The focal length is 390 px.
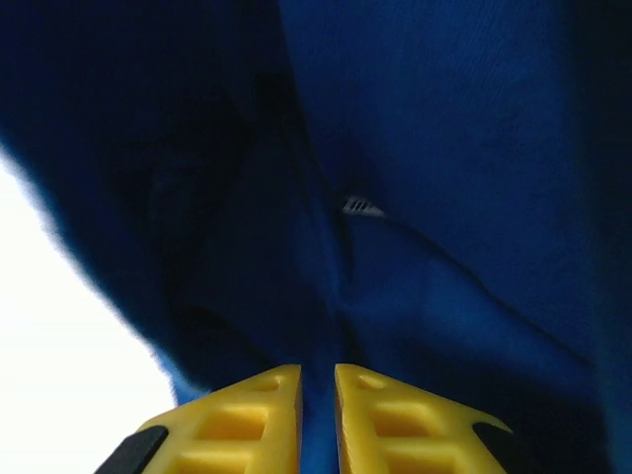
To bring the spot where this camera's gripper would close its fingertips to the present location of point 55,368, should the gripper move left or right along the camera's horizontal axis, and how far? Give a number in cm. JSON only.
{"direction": "left", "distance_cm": 13.0}

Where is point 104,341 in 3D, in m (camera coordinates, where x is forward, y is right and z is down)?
(0.196, -0.106, 0.052)

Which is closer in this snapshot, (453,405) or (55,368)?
(453,405)

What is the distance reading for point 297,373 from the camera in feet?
0.278

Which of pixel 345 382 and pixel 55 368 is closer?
pixel 345 382

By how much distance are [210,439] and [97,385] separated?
15.2cm

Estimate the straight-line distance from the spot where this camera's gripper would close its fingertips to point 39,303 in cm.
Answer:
19.5

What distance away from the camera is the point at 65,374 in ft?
0.626

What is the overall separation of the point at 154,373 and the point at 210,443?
142 mm

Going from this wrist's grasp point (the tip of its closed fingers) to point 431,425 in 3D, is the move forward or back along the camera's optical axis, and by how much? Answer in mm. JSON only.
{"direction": "back", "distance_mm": 26}

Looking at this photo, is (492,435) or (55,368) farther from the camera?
(55,368)

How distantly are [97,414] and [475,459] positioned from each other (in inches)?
7.18

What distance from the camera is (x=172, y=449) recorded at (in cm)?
5.8

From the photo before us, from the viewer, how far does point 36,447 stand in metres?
0.176

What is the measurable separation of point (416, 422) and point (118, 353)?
0.169 meters

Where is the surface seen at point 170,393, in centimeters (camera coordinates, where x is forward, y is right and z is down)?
(17.8, -6.5, 7.2)

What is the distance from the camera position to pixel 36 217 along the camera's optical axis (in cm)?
24.7

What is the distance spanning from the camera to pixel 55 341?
0.659ft

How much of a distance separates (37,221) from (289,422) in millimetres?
251

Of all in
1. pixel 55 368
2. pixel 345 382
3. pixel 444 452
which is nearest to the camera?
pixel 444 452

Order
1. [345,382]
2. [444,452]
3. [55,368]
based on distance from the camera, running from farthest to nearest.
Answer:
[55,368]
[345,382]
[444,452]

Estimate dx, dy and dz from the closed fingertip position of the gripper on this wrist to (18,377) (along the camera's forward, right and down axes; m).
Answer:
(0.102, -0.150, 0.035)

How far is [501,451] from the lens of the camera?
56 mm

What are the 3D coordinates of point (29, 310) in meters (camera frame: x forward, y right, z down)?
(0.213, -0.156, 0.040)

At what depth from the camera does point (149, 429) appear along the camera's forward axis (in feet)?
0.208

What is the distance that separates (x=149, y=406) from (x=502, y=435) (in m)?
0.163

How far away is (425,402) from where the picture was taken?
70mm
